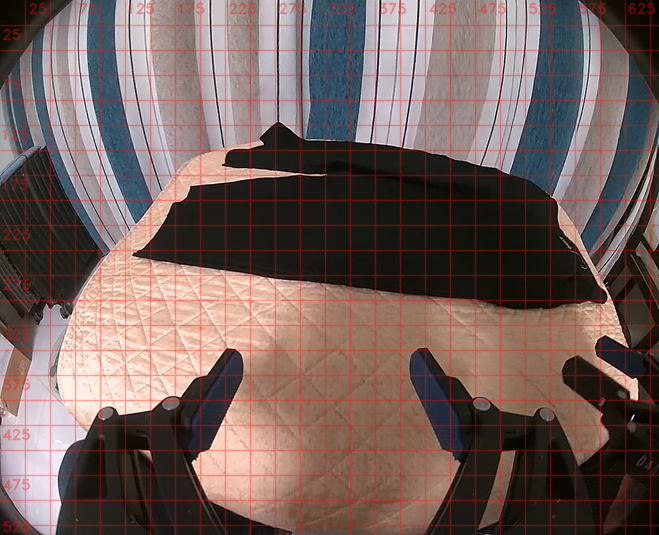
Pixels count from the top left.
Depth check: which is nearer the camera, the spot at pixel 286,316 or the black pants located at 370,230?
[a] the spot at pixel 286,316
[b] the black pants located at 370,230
[a] the spot at pixel 286,316
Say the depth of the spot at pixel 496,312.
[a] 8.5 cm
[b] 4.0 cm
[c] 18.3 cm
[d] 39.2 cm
[c] 18.3 cm
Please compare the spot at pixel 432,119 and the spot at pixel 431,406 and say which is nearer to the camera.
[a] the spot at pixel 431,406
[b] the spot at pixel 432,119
[a] the spot at pixel 431,406
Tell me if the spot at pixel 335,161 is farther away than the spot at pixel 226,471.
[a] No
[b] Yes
[b] Yes
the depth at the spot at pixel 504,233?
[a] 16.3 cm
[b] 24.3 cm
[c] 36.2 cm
[b] 24.3 cm
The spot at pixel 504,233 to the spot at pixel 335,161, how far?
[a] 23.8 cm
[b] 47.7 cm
[a] 23.8 cm
